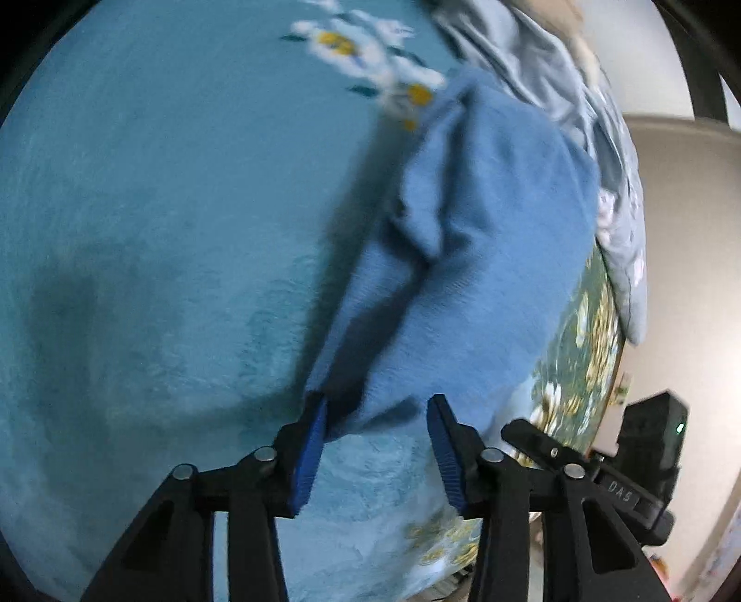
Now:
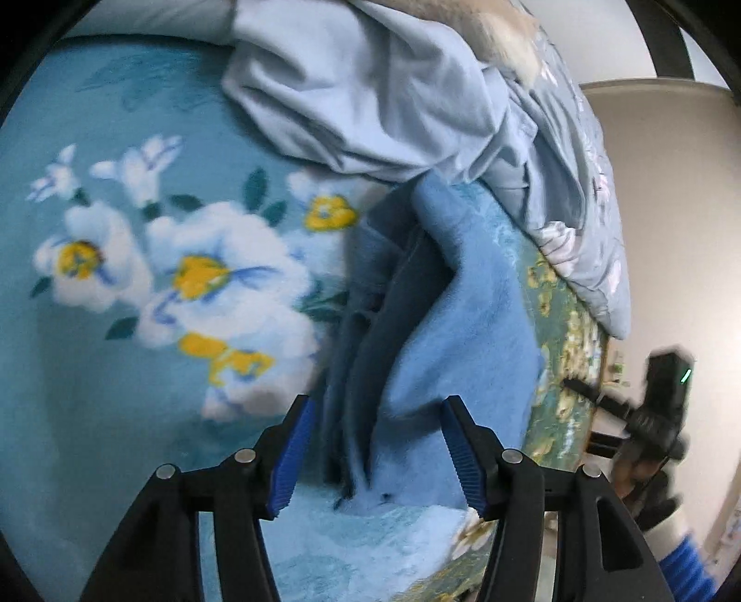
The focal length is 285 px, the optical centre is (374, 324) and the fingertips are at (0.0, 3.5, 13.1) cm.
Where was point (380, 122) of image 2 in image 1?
[520, 74]
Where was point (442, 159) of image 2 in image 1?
[551, 105]
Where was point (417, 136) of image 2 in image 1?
[537, 89]
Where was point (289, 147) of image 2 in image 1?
[475, 64]
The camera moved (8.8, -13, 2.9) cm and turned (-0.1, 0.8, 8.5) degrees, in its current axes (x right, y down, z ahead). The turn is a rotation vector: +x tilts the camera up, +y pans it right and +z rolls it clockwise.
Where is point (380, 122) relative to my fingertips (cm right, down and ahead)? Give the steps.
Match in image 1: (520, 74)
Lens distortion: too large to triangulate
Estimated depth ≈ 11.7 cm
Right of the camera ≈ 0.3 cm
Down from the camera ≈ -10.1 cm
From the fingertips = (right, down, depth) − fingertips = (0.3, -10.1, 11.7) − (0.0, 3.5, 13.1) = (0.3, -13.6, -1.4) cm
If I closed now, would that point be between the fingertips? no
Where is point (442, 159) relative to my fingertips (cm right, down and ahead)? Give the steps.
Match in image 1: (551, 105)
Lens distortion: too large to triangulate
Estimated depth ≈ 13.3 cm
Right of the camera ≈ 3.7 cm
Down from the camera ≈ -9.0 cm
From the fingertips = (right, down, depth) − fingertips = (3.7, -9.0, 13.3) − (0.0, 3.5, 13.1) = (3.7, -12.5, 0.2) cm
If I closed now, would that point be between the fingertips? no
